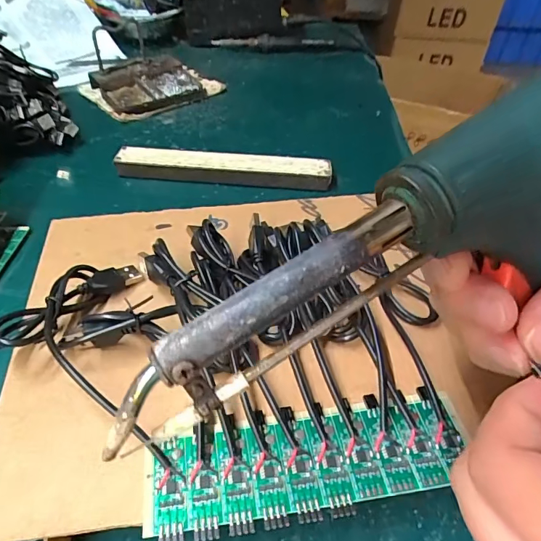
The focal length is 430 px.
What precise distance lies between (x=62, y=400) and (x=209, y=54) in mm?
606

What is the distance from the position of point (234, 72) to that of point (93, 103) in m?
0.199

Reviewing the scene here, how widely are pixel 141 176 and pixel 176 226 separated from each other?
13.3cm

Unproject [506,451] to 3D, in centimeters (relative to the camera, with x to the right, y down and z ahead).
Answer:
(6.5, 5.0, 11.9)

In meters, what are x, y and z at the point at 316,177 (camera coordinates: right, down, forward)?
(0.041, -0.084, 0.391)

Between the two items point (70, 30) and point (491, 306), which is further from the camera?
point (70, 30)

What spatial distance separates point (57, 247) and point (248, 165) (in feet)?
0.613

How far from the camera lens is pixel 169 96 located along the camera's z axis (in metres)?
0.511

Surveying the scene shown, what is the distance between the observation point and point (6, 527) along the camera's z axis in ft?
0.522

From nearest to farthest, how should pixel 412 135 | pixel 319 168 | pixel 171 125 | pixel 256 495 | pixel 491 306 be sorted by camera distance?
pixel 491 306, pixel 256 495, pixel 319 168, pixel 171 125, pixel 412 135

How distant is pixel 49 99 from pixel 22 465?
0.418 metres

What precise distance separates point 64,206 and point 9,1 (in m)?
0.439

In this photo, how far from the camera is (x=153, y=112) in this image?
49.7 centimetres

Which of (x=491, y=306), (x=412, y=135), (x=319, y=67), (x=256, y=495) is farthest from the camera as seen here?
(x=412, y=135)

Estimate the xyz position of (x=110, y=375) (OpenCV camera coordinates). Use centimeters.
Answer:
(-8.1, 5.3, 21.1)

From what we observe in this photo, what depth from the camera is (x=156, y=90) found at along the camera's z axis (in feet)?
1.703

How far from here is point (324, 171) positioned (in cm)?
39.2

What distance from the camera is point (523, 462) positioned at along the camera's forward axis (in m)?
0.115

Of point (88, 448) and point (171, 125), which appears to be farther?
point (171, 125)

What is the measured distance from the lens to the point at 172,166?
0.397 metres

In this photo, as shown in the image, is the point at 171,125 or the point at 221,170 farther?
the point at 171,125

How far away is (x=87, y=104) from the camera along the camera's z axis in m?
0.515

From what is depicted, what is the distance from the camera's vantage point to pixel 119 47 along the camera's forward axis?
0.627 m
